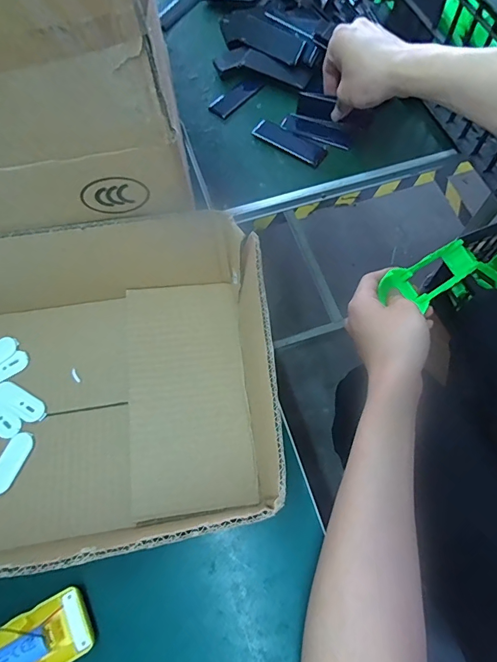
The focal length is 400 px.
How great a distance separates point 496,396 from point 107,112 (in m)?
0.525

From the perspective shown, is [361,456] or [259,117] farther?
[259,117]

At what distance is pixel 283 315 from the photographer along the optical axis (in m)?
1.287

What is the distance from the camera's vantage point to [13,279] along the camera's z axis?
0.346 m

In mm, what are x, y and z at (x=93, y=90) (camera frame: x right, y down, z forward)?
(-82, -127, 219)

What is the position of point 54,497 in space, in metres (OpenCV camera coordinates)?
(-0.151, 0.131, 0.319)

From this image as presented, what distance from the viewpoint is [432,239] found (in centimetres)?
136.8

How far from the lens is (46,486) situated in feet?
1.061

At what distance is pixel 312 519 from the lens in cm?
31.5

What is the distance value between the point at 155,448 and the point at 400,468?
0.619 ft

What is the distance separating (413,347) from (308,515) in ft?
0.522

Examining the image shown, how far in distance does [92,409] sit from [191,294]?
5.20 inches

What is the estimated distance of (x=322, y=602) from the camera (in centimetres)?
25.3

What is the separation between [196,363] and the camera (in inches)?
13.85

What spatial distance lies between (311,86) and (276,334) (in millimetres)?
816

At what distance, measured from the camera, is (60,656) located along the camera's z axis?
273mm

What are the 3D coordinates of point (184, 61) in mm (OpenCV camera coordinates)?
(-89, -381, 583)

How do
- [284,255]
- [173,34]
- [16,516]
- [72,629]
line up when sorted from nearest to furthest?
1. [72,629]
2. [16,516]
3. [173,34]
4. [284,255]

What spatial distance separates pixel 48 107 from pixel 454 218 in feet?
4.783

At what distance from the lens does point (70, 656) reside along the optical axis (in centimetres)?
27.1

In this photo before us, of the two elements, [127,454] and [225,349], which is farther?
[225,349]

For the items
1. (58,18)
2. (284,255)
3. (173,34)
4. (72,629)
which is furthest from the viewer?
(284,255)

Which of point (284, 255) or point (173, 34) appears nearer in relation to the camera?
point (173, 34)
